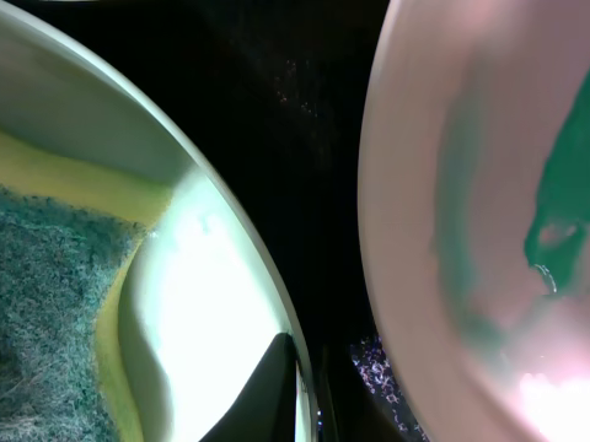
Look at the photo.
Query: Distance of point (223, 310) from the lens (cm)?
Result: Approximately 10.3 cm.
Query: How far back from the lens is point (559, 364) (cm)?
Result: Around 8.8 cm.
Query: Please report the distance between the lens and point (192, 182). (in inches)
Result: Approximately 3.7 in.
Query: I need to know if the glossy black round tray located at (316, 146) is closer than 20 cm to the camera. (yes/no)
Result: yes
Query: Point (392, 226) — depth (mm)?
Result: That's 82 mm.
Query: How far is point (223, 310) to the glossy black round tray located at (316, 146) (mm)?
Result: About 48 mm.
